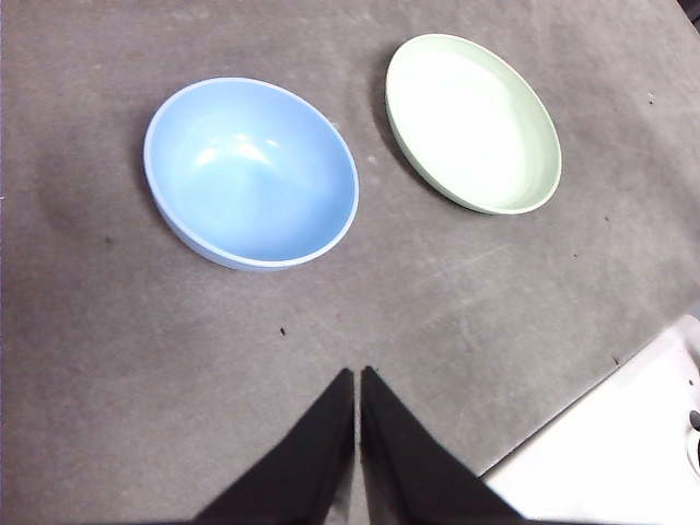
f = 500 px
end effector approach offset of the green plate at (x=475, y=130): 41.2cm
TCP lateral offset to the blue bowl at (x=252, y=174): Left by 7.8cm
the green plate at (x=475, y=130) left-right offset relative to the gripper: Right by 11.7cm
